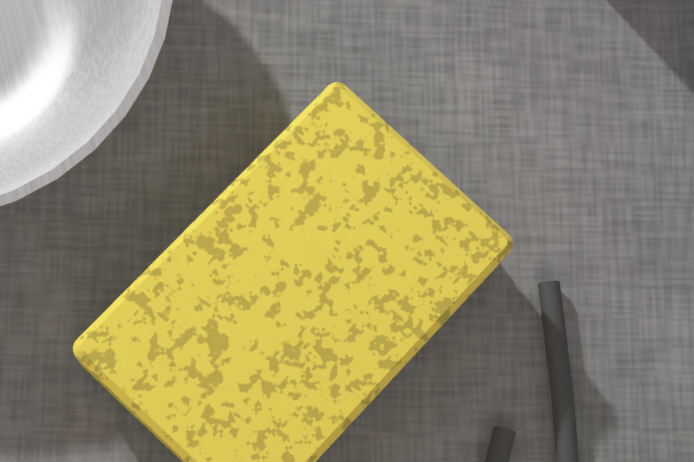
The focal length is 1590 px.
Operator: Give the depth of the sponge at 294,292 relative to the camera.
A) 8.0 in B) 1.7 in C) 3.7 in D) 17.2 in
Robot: D
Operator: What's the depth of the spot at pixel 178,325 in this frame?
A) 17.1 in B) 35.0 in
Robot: A
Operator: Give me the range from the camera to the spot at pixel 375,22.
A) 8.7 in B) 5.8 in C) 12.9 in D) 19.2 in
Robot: D
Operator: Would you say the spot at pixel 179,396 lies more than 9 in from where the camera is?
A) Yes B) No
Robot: A
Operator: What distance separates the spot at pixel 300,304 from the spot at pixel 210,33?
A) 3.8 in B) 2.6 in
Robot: A
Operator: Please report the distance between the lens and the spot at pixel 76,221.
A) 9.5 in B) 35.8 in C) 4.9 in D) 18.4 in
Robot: D
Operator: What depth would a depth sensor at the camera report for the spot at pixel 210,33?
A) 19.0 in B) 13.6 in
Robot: A
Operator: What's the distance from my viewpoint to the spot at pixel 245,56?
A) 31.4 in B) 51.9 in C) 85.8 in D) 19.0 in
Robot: D
